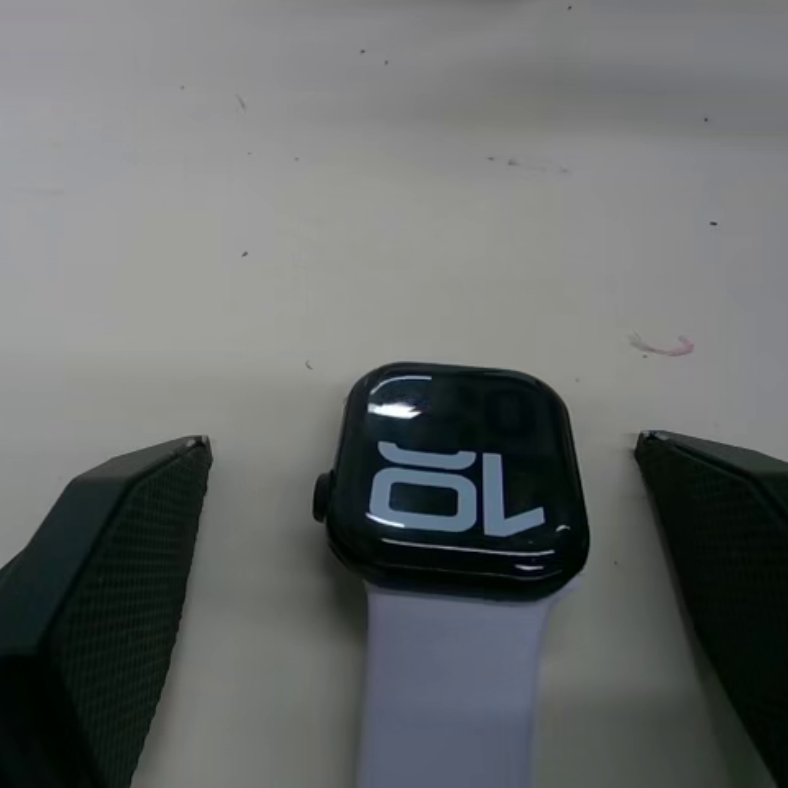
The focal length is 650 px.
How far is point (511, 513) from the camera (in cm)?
8.3
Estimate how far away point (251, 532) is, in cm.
10.2
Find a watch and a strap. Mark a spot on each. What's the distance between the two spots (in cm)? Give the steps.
Watch: pixel (450, 499), depth ~ 8.5 cm
Strap: pixel (453, 664), depth ~ 8.0 cm
Difference in the image plane ~ 1.9 cm
Depth difference = 8.5 - 8.0 = 0.5 cm
Total distance = sqrt(difference in the image plane**2 + depth difference**2) = sqrt(1.9**2 + 0.5**2) = 2.0 cm
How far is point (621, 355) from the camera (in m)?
0.124
